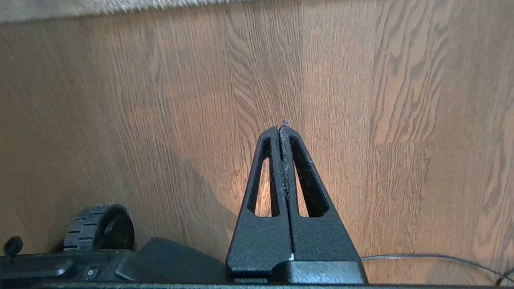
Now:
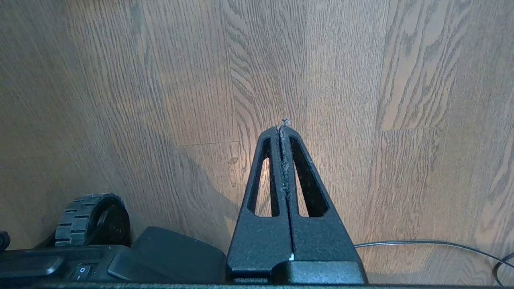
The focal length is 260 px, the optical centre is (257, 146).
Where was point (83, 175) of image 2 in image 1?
[92, 187]
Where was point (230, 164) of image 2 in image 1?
[232, 177]
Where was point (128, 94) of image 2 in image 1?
[139, 110]
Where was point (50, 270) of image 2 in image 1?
[61, 271]
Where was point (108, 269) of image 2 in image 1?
[116, 270]
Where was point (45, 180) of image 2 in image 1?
[56, 191]
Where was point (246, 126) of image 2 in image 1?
[248, 140]
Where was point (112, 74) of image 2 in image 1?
[125, 92]
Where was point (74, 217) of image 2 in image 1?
[83, 225]
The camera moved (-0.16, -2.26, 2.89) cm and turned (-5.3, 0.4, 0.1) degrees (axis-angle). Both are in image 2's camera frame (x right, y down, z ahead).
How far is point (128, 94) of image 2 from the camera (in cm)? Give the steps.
Match in image 1: (139, 110)
Lens distortion: small
Corrected for the turn = (139, 110) rotated by (5.3, -0.4, -0.1) degrees = (135, 85)
Parallax in y = 85 - 94 = -9 px, too small to triangulate
Depth ≈ 45.0 cm
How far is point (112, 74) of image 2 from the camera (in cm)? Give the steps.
Match in image 1: (125, 92)
Lens distortion: small
Corrected for the turn = (125, 92) rotated by (5.3, -0.4, -0.1) degrees = (119, 66)
Parallax in y = 66 - 74 = -8 px, too small to triangulate
Depth ≈ 43.6 cm
